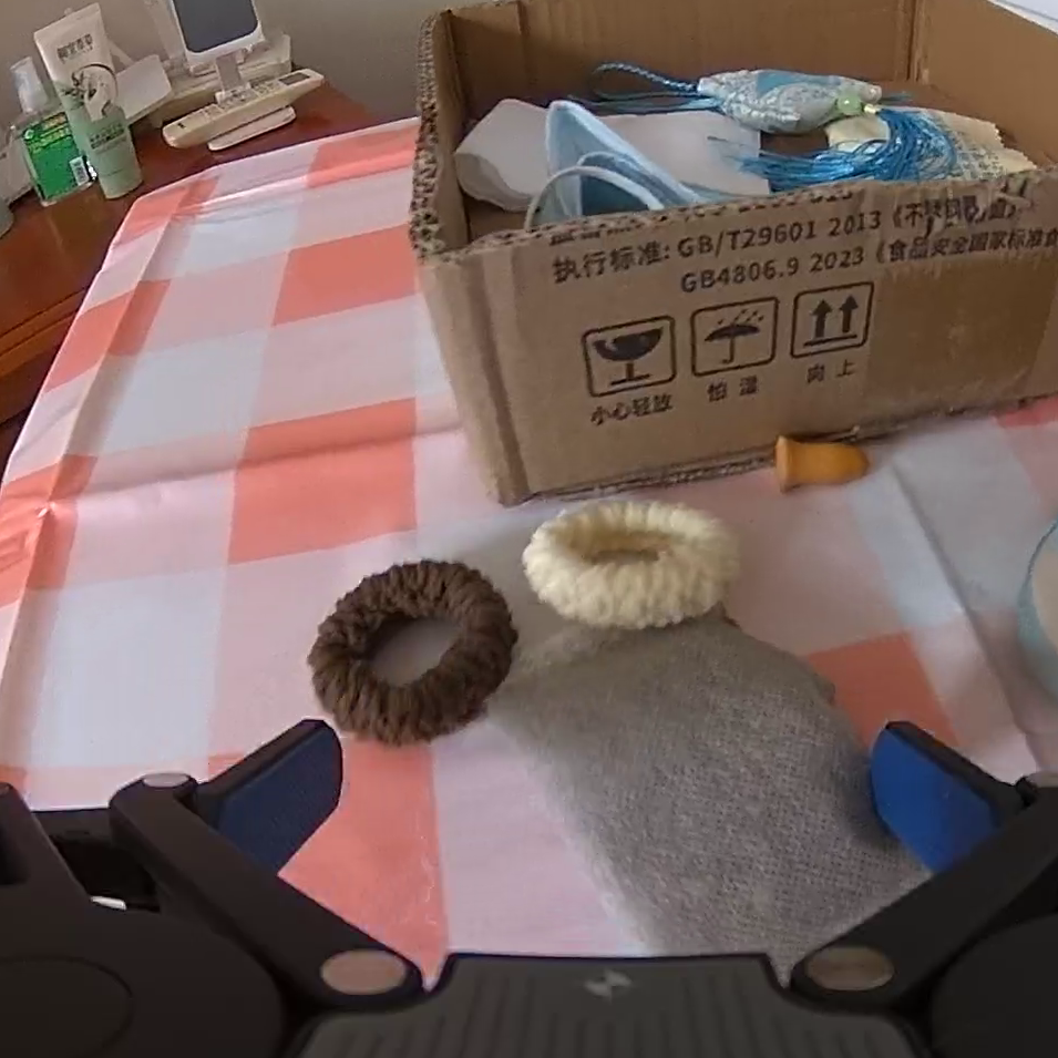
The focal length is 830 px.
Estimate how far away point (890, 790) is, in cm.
12.5
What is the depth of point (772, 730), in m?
0.149
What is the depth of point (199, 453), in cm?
23.6
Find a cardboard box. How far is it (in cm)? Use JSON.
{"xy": [839, 322], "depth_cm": 18.4}
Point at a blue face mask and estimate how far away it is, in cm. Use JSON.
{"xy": [606, 167], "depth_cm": 21.0}
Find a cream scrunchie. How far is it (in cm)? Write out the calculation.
Location: (628, 561)
Edges: (522, 559), (736, 571)
Size in the image = √((736 - 522)² + (571 - 559)²) = 214 px
Physical size ≈ 4.8 cm
Distance = focal length × physical size / size in the image = 830 × 4.8 / 214 = 18.6 cm
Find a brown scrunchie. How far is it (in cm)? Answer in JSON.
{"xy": [412, 655], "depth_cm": 18.2}
